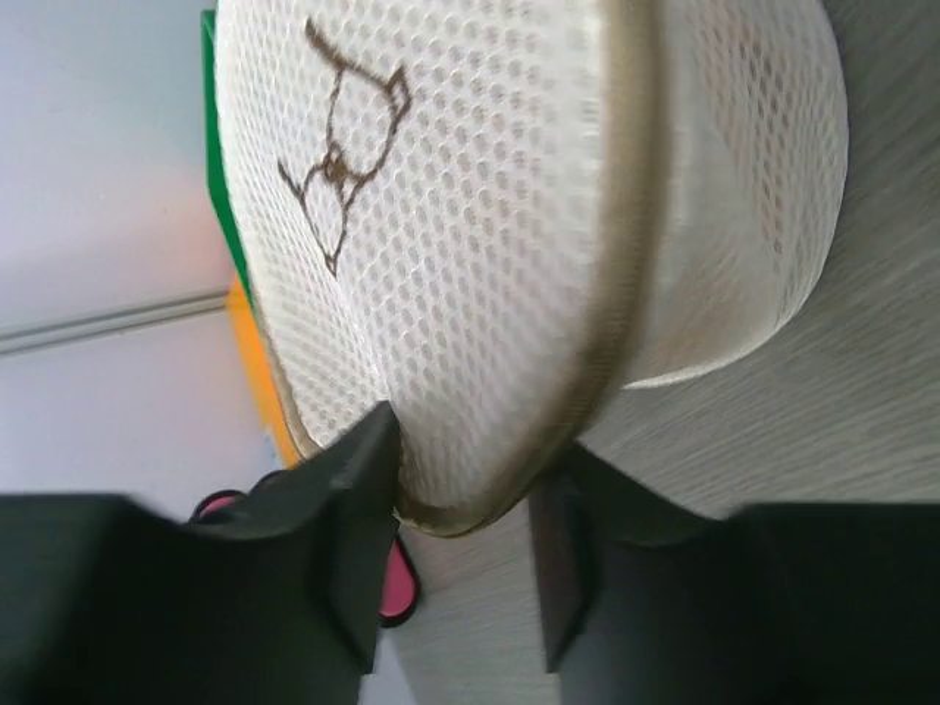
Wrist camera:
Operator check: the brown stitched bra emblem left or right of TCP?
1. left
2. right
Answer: 1
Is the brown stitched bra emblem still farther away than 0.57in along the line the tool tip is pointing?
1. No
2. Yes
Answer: 2
